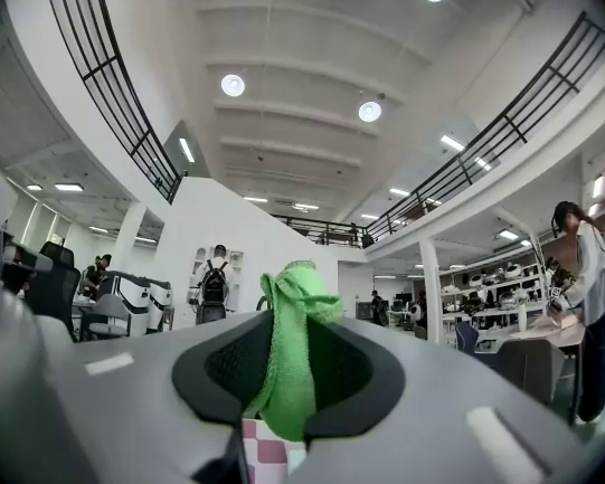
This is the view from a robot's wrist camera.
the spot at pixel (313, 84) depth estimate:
353.3 cm
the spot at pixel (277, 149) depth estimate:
559.6 cm
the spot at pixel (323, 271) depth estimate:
360.5 cm
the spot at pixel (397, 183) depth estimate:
593.1 cm
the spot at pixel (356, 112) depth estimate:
424.8 cm
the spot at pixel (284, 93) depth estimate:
379.4 cm
